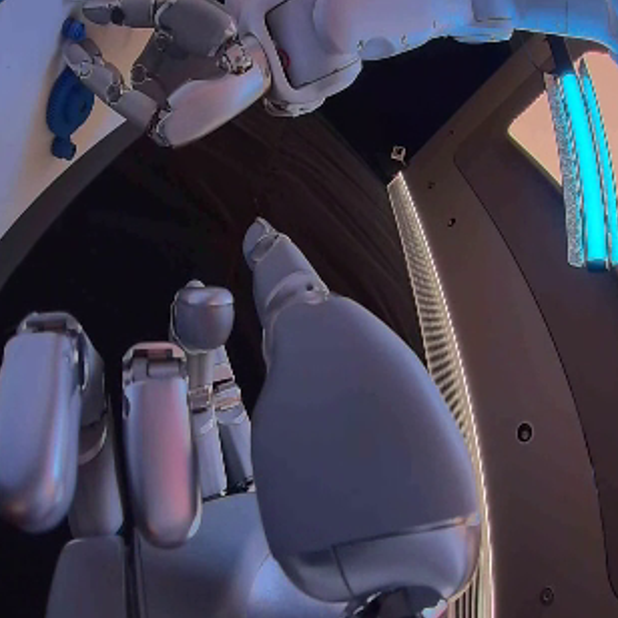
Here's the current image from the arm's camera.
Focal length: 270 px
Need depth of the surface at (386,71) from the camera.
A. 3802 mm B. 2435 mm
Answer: B
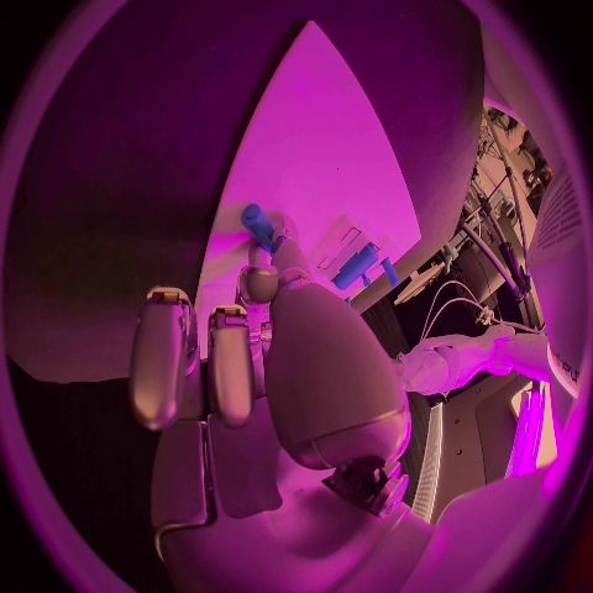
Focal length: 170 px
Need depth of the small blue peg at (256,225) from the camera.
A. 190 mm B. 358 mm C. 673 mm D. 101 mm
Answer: D
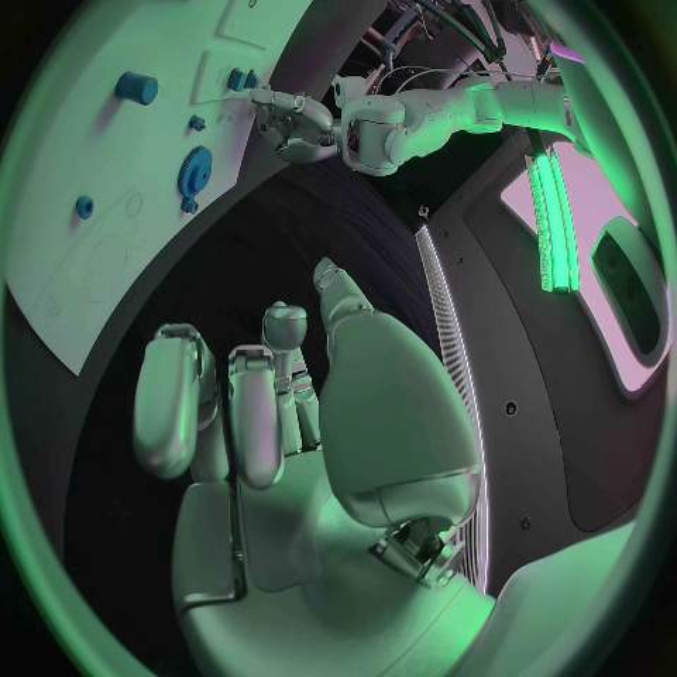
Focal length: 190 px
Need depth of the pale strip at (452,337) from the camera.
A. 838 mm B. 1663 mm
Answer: B
